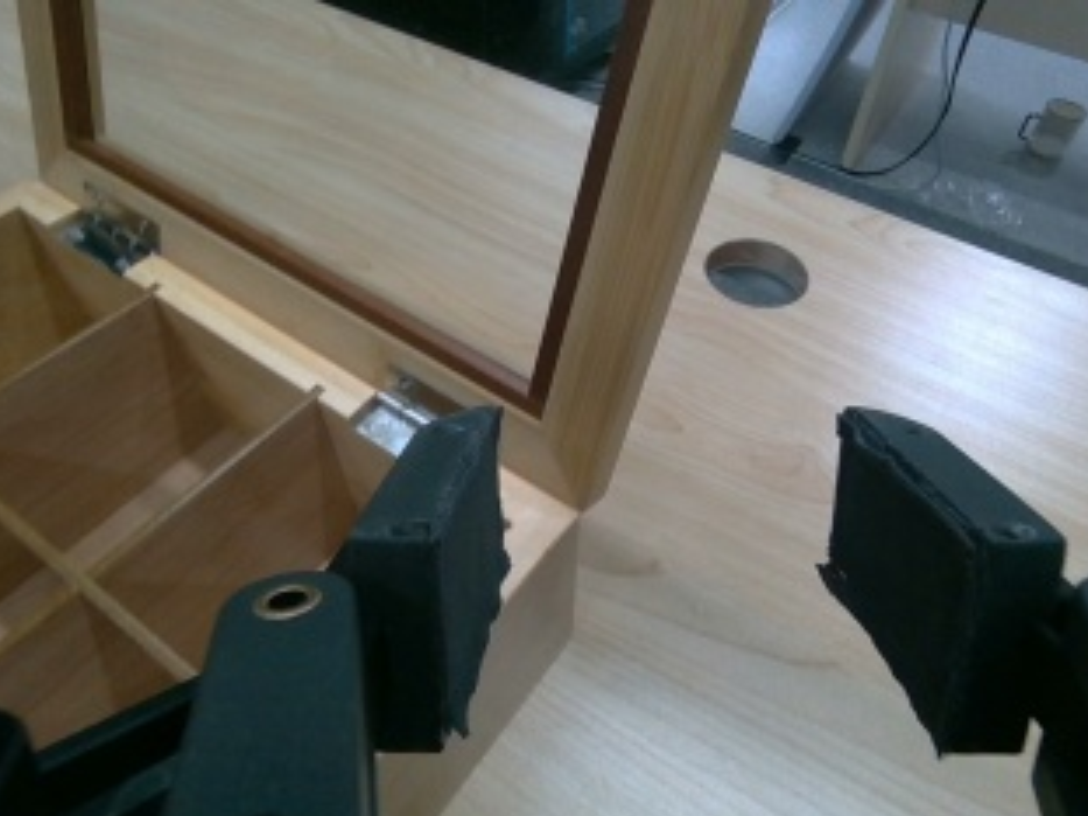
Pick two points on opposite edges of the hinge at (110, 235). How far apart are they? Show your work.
True size ≈ 1.9 cm
Edges: (98, 257), (128, 206)
Apparent size = sqrt((128 - 98)^2 + (257 - 206)^2) = 59 px
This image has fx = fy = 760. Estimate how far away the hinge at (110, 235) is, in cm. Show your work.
Depth = focal length * true size / apparent size = 760 * 1.9 / 59 = 24.5 cm
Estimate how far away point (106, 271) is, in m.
0.238
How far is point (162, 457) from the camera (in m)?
0.261
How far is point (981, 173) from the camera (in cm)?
163.6
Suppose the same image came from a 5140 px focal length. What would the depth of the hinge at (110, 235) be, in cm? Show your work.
Depth = focal length * true size / apparent size = 5140 * 1.9 / 59 = 165.5 cm
